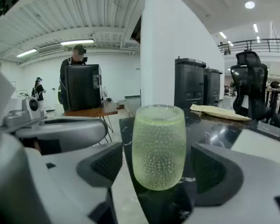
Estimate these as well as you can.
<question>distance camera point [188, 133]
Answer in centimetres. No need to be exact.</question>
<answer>21</answer>
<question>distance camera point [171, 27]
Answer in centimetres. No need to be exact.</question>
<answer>55</answer>
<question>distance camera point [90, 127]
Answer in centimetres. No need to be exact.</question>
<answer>10</answer>
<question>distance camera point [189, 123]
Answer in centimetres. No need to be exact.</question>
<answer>26</answer>
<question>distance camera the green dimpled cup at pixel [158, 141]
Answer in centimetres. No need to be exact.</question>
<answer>8</answer>
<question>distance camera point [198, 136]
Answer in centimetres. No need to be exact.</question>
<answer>19</answer>
